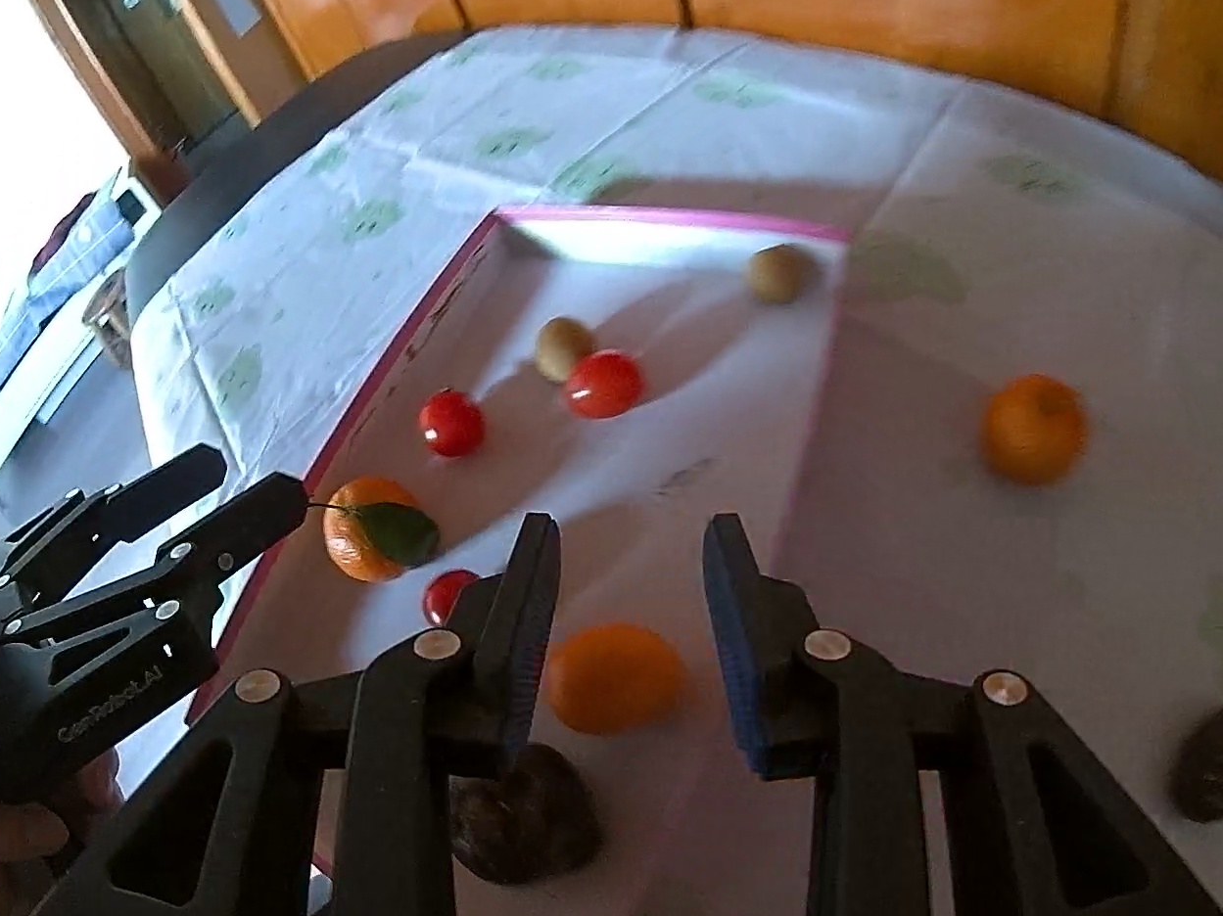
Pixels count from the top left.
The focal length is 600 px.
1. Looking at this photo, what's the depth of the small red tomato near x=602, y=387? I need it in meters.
The camera is 0.227m from the small red tomato near x=602, y=387.
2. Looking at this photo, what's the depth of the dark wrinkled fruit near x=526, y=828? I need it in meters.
The camera is 0.131m from the dark wrinkled fruit near x=526, y=828.
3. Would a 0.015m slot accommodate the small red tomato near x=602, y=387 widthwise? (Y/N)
N
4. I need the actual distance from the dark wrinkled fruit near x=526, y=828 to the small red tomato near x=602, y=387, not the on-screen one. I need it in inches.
I get 6.1in.
